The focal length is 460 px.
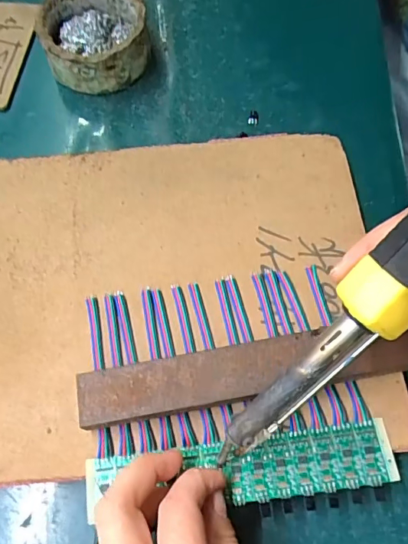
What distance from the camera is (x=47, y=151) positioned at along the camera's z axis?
1.194 ft

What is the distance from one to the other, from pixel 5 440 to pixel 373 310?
0.21 m

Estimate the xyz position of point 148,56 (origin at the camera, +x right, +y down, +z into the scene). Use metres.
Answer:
(-0.046, -0.178, 0.387)

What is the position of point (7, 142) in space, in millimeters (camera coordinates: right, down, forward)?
(-156, -102, 364)

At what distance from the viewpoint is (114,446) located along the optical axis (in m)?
0.25

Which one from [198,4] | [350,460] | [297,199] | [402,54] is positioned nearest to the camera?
[350,460]

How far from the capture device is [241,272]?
292 mm

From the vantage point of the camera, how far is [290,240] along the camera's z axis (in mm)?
299

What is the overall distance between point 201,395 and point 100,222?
0.447ft

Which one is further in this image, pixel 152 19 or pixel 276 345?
pixel 152 19

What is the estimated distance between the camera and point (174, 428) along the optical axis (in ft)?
0.83

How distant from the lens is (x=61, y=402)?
26.3 cm

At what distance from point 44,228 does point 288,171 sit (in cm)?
17.1

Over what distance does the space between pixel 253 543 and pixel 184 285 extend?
152mm

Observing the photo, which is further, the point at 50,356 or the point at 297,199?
the point at 297,199

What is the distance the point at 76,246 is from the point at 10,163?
0.09 meters

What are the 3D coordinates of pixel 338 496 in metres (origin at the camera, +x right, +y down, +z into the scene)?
(0.070, 0.117, 0.236)

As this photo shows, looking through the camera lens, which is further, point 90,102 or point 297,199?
point 90,102

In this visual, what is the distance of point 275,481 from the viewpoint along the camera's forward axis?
0.24 metres

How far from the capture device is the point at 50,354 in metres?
0.28

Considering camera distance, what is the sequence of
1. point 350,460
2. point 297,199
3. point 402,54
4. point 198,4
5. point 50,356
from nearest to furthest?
point 350,460 < point 50,356 < point 297,199 < point 198,4 < point 402,54

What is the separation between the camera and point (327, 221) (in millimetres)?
304

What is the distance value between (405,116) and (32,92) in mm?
629
